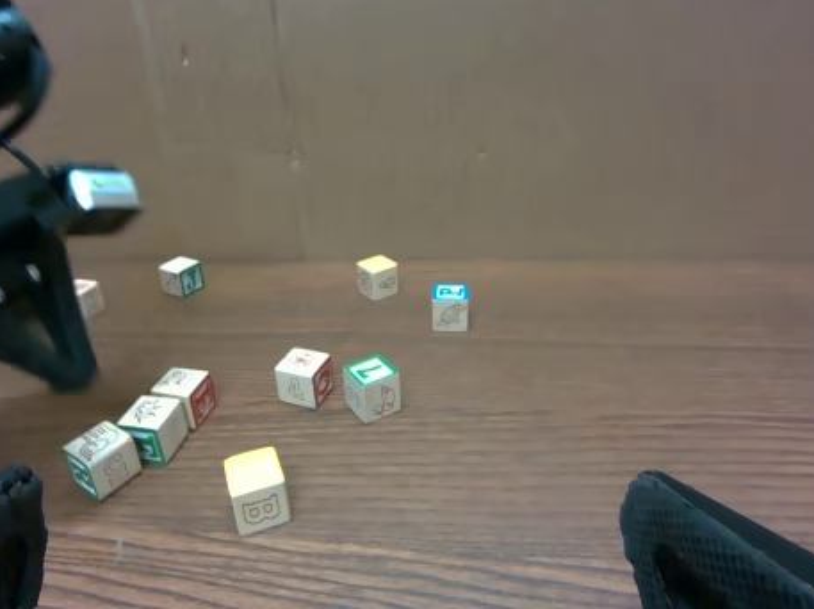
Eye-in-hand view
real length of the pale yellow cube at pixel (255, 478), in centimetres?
roughly 4.1 cm
